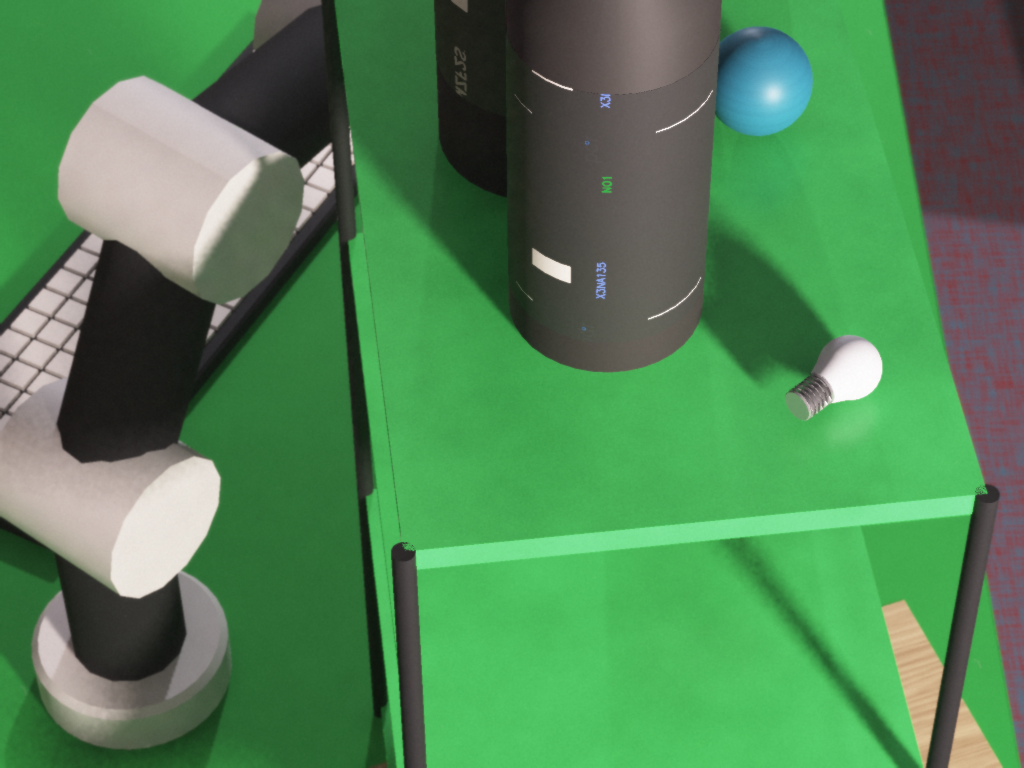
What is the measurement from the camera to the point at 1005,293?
9.296 ft

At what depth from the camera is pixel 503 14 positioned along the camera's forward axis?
0.968 metres

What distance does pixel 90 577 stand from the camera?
145.3 cm

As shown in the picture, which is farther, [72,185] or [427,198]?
[72,185]

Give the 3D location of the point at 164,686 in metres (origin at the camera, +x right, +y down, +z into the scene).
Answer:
(-0.185, 0.161, 1.517)

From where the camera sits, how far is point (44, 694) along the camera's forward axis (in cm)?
153.1

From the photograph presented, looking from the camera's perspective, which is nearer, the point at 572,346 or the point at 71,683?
the point at 572,346

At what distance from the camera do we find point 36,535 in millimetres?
1439

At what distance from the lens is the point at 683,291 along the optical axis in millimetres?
962

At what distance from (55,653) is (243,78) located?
1.110 ft

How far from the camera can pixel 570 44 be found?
0.869m

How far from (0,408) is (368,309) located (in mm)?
496

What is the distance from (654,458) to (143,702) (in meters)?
0.627

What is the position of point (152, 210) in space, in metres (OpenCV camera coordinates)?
(-0.169, -0.081, 1.338)

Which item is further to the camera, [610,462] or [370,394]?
[370,394]

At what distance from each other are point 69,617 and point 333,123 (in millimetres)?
399

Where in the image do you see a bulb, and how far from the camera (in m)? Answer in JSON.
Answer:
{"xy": [837, 376], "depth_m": 0.950}

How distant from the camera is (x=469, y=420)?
3.154 ft
